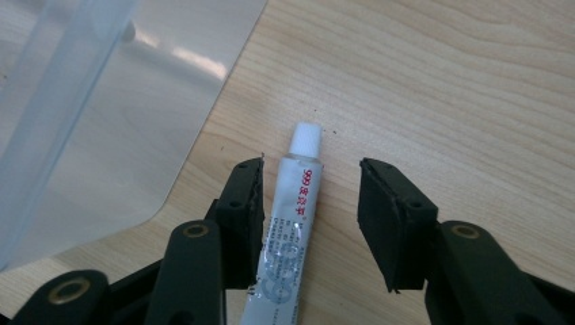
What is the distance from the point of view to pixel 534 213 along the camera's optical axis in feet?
0.49

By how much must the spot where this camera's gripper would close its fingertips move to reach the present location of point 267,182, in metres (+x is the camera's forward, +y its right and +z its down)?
(0.048, -0.019, 0.004)

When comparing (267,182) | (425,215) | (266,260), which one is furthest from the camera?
(267,182)

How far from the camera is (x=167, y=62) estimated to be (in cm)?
16.5

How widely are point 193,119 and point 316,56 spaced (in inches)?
3.00

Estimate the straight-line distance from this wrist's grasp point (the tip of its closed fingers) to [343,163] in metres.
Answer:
0.05

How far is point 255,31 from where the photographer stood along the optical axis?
164mm

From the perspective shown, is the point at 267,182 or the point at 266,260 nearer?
the point at 266,260

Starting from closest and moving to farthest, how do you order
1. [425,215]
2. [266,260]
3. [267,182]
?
[425,215] < [266,260] < [267,182]

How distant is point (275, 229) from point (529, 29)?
0.17 metres

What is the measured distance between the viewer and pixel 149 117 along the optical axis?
6.47 inches

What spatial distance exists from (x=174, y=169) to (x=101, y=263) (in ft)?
0.22

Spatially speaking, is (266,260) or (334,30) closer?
(266,260)

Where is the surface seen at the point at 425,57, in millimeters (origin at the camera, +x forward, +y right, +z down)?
(157, 74, -56)

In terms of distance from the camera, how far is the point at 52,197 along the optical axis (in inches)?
6.52

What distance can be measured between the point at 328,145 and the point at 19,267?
0.19m

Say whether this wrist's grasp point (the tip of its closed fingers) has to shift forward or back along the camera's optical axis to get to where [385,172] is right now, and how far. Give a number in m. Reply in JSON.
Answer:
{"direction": "back", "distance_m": 0.023}

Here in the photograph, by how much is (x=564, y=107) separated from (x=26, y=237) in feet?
0.98

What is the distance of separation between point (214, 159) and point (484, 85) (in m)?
0.15

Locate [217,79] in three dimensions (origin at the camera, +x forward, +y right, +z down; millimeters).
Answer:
(163, -38, -46)

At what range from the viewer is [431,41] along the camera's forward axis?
15.7 centimetres

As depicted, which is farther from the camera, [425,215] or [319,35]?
[319,35]

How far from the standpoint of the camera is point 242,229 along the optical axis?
0.242 feet

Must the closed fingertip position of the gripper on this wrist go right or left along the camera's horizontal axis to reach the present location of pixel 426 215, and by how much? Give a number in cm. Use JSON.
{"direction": "right", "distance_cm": 2.4}

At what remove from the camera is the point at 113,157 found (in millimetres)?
165

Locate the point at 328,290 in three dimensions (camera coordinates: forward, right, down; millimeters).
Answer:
(155, 22, 68)

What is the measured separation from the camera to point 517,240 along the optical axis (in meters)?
0.15
